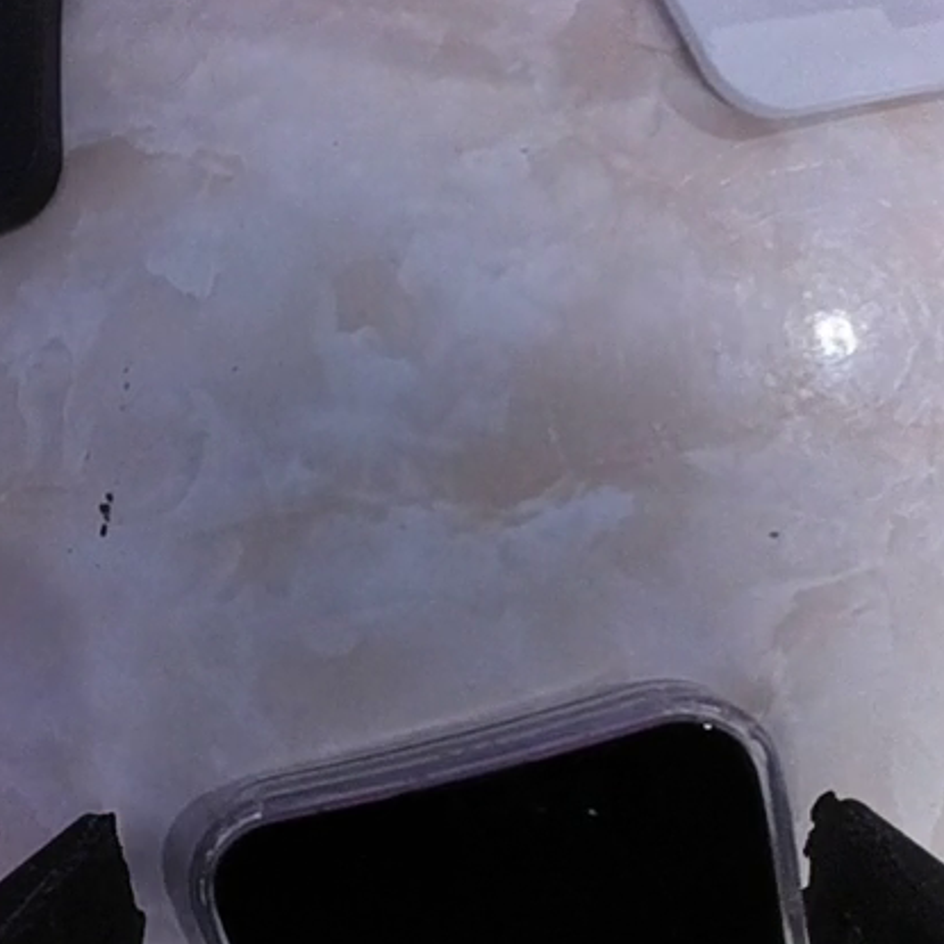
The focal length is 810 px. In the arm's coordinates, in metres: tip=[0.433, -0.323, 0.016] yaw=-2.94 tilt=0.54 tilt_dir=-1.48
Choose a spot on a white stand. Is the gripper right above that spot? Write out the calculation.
White stand: at (813, 19)
Spot straight below the gripper: (469, 862)
Gap right in the image: about 0.056 m
Gap up in the image: about 0.118 m
Image right, in the arm's axes = (cos(yaw), sin(yaw)) = (cos(-2.94), sin(-2.94)) = (-0.980, -0.200)
Image up, in the arm's axes = (-sin(yaw), cos(yaw)) = (0.200, -0.980)
Move = gap right * image right + gap up * image up = 0.056 * (-0.980, -0.200) + 0.118 * (0.200, -0.980) = (-0.031, -0.127) m
Goal = tip + move = (0.433, -0.323) + (-0.031, -0.127) = (0.402, -0.450) m
Distance to move = sqrt((-0.031)^2 + (-0.127)^2) = 0.131 m
Lined up (within 0.02 m)? 0.131 >= 0.02, so no
